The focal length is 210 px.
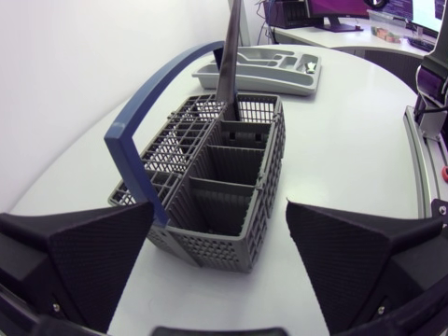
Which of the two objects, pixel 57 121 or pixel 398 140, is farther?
pixel 57 121

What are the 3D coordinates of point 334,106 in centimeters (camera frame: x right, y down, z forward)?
(26.6, -14.1, 44.2)

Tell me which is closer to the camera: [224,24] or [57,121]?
[57,121]

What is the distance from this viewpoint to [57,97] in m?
0.482

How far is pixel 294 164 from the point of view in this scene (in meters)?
0.347

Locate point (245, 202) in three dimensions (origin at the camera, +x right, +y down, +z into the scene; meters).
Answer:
(0.022, 0.034, 0.211)

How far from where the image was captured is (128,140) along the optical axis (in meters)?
0.123

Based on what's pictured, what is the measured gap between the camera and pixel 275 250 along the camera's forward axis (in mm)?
254

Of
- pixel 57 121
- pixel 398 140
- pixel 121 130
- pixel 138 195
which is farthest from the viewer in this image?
pixel 57 121

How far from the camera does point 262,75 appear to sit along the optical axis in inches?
22.26

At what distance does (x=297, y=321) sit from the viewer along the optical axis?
18.3 cm

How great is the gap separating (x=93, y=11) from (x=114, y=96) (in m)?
0.336

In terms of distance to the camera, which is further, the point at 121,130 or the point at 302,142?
the point at 302,142

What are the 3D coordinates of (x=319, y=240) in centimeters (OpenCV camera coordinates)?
(3.9, 3.0, 7.6)

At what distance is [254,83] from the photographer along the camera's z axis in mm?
520

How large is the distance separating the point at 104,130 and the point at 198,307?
56.1 cm

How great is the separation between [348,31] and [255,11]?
0.668 m

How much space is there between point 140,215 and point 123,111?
0.260 feet

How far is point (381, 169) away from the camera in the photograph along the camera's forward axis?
296mm

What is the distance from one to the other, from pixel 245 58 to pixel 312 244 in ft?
2.415

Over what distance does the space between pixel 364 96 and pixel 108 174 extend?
0.665 meters

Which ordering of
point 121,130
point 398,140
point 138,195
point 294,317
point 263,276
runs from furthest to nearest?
point 398,140, point 263,276, point 294,317, point 138,195, point 121,130

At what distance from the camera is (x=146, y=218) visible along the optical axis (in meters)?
0.096
